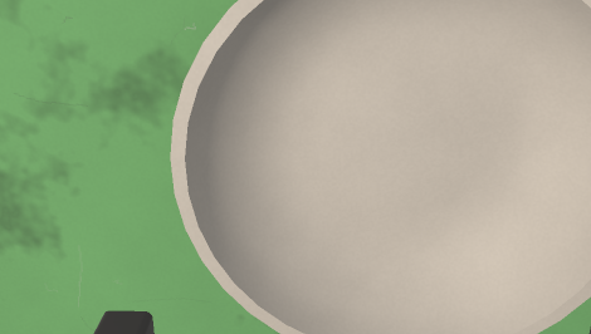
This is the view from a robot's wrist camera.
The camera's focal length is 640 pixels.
The estimated depth of the bowl near (416, 145) from the camera is 5.8 inches.
In camera coordinates, the point at (528, 0) has a depth of 4.8 inches.
Along the camera's viewing axis, the point at (66, 183) is 6.4 inches out.
The z-distance from the camera to the point at (167, 82) is 5.9 inches.
From the lens, the point at (230, 210) is about 5.8 inches away.
The camera is separated from the point at (87, 190) by 6.4 inches.
The camera sees the point at (367, 333) at a depth of 6.0 inches.
By my estimate, the point at (306, 155) is 5.9 inches from the camera.
